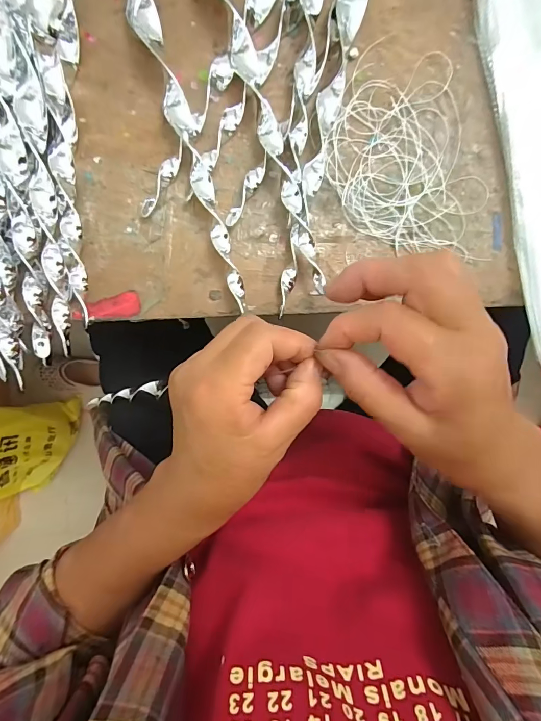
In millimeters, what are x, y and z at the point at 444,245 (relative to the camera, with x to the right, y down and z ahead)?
(138, -92, 291)

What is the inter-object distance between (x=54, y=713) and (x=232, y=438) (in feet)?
0.509

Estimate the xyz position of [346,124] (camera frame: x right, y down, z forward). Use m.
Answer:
(0.057, -0.179, 0.277)

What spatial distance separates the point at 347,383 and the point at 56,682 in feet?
0.696

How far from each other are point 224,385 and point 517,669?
178 millimetres

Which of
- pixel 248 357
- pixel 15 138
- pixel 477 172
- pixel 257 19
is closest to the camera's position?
pixel 248 357

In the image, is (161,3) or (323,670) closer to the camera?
(323,670)

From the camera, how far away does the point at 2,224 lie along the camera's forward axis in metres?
0.234

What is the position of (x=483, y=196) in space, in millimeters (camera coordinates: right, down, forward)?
(168, -130, 289)

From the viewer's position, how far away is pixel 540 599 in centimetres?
19.0

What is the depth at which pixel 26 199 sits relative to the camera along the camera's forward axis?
0.232 m

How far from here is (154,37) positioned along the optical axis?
253mm

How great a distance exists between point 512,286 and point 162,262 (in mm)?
277

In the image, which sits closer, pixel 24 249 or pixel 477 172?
pixel 24 249

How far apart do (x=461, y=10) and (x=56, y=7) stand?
285 millimetres

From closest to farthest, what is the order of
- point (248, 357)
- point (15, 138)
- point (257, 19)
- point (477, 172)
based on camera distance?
point (248, 357)
point (15, 138)
point (257, 19)
point (477, 172)

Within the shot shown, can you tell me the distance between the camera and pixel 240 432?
7.10 inches

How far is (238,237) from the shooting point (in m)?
0.276

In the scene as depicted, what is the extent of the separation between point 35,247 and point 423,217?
281 millimetres

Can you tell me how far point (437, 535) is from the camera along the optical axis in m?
0.221

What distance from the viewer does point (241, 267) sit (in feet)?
0.916

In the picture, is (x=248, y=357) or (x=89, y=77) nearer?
(x=248, y=357)

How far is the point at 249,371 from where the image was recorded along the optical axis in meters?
0.176
